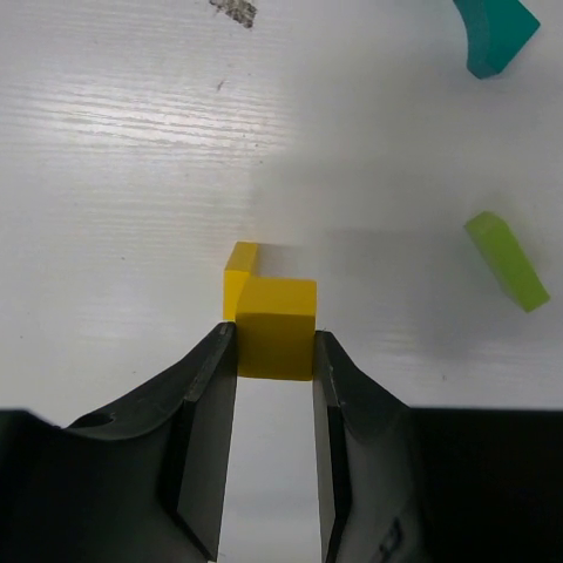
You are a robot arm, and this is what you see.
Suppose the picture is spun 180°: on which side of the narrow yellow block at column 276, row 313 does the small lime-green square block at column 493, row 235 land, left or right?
left
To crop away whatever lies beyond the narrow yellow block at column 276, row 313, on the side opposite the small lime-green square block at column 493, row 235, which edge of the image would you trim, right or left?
left
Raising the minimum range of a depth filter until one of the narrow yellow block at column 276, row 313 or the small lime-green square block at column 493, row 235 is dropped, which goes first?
the narrow yellow block
